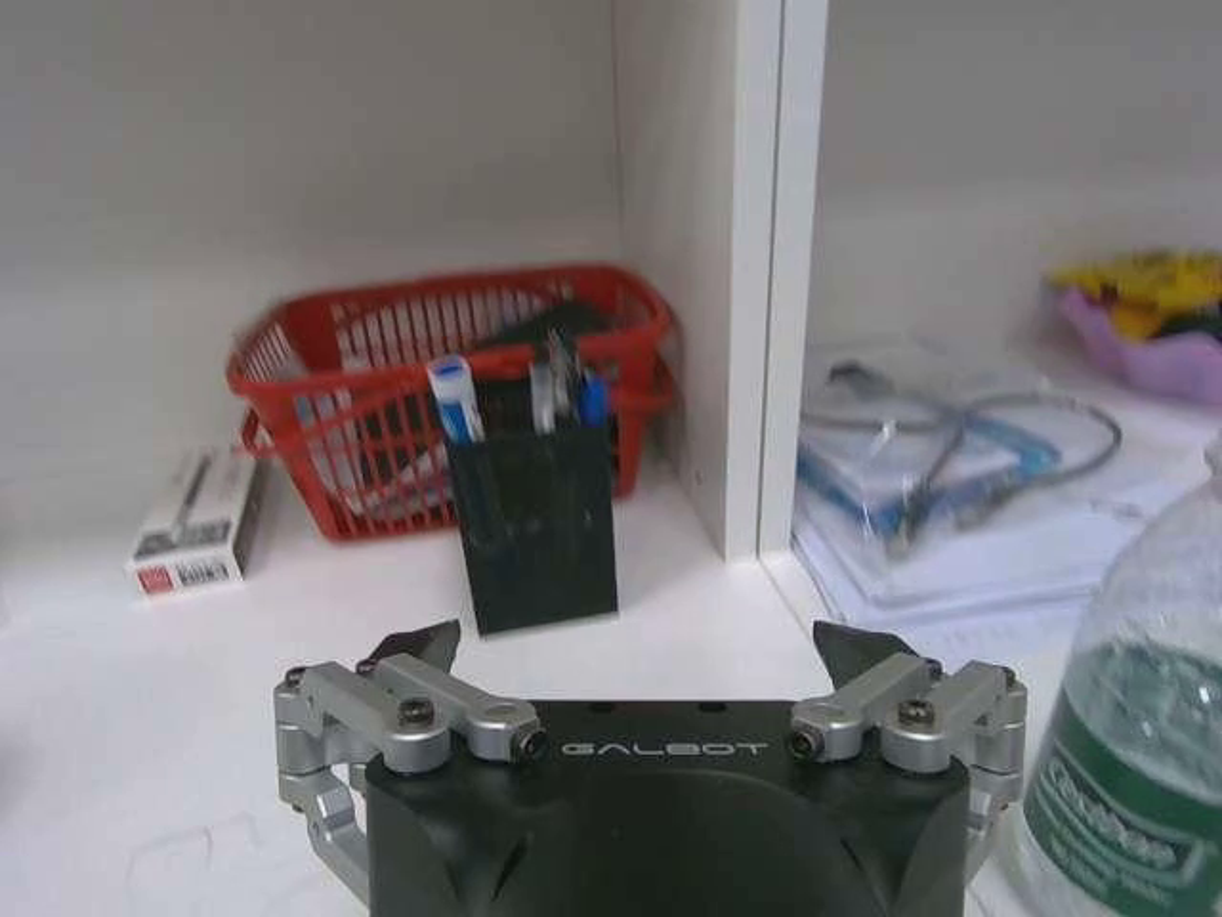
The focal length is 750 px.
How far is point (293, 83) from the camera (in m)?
0.469
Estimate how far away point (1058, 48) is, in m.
0.552
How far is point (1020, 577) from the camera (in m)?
0.373
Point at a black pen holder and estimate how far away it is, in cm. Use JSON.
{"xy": [531, 526], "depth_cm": 34.5}
